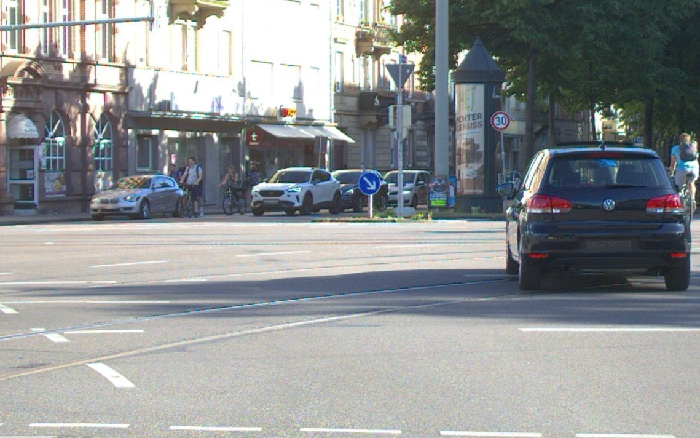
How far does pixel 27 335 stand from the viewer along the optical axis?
16.4 m

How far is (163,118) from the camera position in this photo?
7824 cm

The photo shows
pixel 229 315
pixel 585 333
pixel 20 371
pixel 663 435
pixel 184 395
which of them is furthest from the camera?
pixel 229 315

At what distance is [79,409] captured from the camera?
11744 millimetres

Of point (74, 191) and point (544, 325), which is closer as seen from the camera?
point (544, 325)

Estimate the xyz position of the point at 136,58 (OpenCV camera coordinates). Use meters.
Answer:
(-7.67, -5.71, 75.97)

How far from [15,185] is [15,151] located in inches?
42.9

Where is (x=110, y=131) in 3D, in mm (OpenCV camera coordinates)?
(-8371, -3034, 74030)

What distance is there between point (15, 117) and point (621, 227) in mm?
49581

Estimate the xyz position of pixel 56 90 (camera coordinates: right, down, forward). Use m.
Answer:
(-9.72, -4.22, 70.22)

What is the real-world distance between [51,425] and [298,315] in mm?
7393

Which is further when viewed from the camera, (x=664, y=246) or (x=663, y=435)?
(x=664, y=246)

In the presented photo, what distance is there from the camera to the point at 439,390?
12870 millimetres

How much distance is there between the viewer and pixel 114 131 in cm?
7459

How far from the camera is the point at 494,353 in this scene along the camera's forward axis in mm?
15153

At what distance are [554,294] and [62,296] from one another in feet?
15.7

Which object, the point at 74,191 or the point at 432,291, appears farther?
the point at 74,191

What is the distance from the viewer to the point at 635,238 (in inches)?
795

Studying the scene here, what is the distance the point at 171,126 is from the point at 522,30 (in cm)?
1549

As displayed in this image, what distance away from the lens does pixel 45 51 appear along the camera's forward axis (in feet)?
229

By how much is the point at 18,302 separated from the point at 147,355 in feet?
16.7

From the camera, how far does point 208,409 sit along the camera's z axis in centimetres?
1184

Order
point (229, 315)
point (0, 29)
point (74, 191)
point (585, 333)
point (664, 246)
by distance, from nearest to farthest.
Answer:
point (585, 333), point (229, 315), point (664, 246), point (0, 29), point (74, 191)
